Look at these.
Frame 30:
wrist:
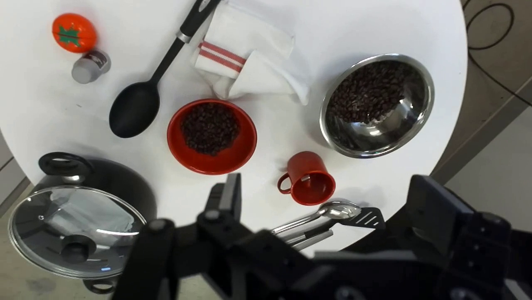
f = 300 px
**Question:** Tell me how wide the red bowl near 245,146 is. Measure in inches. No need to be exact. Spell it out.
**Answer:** six inches

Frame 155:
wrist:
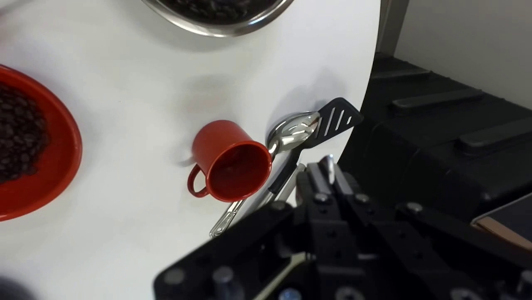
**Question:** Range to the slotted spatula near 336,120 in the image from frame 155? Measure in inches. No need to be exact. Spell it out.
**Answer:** eighteen inches

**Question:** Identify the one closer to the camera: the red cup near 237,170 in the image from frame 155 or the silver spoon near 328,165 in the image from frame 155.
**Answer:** the silver spoon

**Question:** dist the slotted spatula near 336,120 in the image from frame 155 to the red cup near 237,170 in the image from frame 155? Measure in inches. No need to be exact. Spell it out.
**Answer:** seven inches

